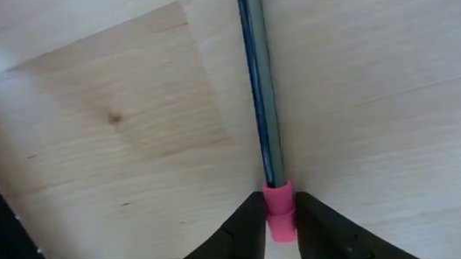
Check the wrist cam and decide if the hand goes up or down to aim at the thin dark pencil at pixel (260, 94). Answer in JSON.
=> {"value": "up"}
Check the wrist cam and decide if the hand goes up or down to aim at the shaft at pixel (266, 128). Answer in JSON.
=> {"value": "up"}
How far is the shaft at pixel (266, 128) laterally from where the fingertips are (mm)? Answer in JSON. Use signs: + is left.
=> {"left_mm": 6}
